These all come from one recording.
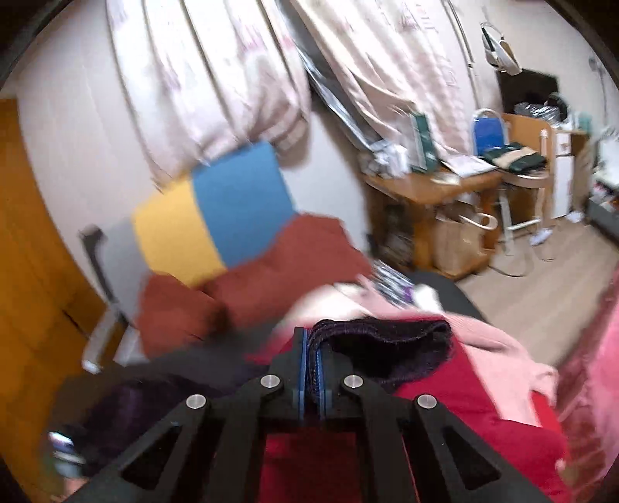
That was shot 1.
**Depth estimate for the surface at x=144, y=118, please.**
77.0 cm

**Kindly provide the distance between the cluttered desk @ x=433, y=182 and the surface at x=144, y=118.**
136.4 cm

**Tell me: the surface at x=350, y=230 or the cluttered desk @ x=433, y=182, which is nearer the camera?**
The cluttered desk @ x=433, y=182

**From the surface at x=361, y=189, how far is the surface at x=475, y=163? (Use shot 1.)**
64.1 cm

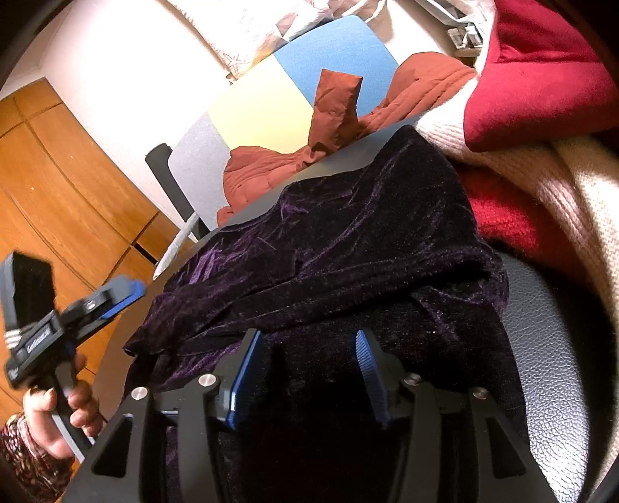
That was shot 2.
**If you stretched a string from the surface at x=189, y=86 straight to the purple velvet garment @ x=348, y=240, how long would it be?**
133.1 cm

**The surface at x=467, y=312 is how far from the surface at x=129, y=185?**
188.1 cm

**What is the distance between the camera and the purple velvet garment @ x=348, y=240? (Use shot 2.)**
16.7 cm

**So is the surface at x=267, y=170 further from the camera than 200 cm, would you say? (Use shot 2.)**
Nope

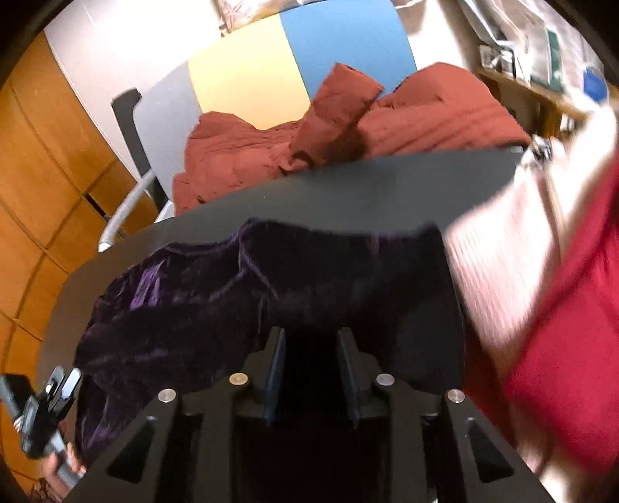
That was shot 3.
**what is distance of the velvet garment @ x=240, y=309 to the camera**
19.7 cm

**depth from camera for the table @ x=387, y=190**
24.8 cm

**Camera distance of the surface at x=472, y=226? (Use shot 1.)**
87.9 cm

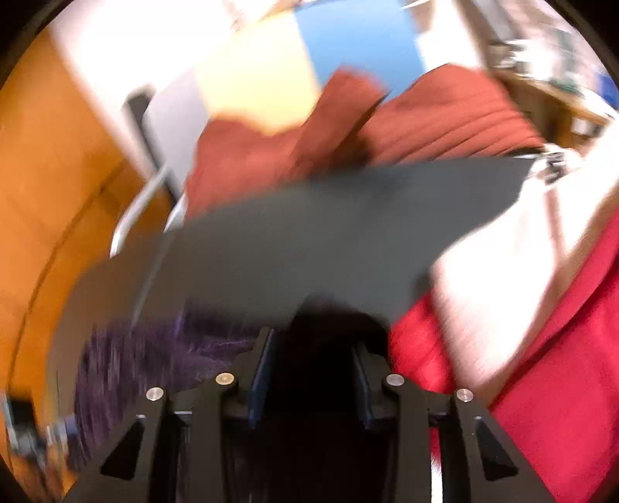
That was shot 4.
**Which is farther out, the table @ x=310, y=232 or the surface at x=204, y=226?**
The surface at x=204, y=226

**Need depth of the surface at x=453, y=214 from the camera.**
18.5 cm

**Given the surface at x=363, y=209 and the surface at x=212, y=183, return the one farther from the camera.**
The surface at x=212, y=183

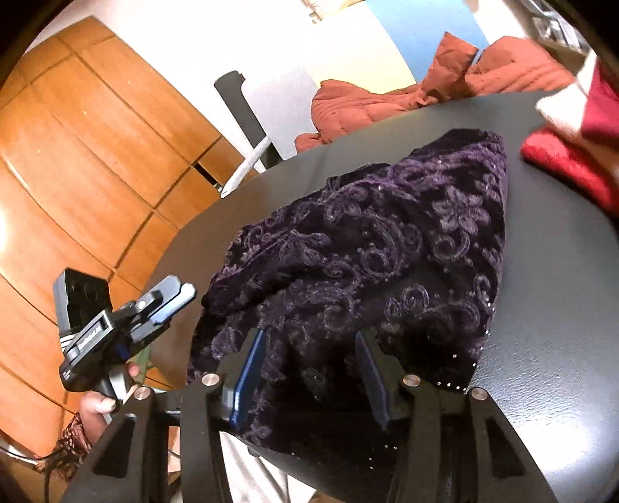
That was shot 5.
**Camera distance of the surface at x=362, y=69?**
66.8 cm

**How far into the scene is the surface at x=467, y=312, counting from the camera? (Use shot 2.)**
9.5 cm

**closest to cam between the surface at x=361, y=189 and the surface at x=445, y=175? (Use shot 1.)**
The surface at x=445, y=175

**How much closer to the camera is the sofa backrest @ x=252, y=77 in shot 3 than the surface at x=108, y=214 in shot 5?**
26.3 cm

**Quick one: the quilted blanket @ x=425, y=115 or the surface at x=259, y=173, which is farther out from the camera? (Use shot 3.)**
The surface at x=259, y=173

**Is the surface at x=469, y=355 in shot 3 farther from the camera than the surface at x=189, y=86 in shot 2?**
Nope

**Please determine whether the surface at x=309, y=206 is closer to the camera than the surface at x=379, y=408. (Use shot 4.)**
Nope

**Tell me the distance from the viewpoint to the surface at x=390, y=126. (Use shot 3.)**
33.0 cm

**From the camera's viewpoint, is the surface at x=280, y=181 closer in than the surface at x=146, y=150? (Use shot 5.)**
Yep

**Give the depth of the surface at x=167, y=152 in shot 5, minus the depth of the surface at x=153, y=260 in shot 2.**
-19.4 cm

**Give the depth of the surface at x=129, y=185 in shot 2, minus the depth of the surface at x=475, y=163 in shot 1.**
42.5 cm

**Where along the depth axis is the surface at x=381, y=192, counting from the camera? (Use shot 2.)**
16.5 cm

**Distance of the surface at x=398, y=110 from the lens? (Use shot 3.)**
35.1 cm

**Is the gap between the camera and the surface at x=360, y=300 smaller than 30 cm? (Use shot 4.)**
Yep

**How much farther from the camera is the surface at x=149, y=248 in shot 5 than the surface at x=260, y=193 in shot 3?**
71.5 cm

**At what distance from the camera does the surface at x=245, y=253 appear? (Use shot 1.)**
101.5 cm

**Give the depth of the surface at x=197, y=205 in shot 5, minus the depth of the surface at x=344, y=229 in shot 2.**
110.1 cm

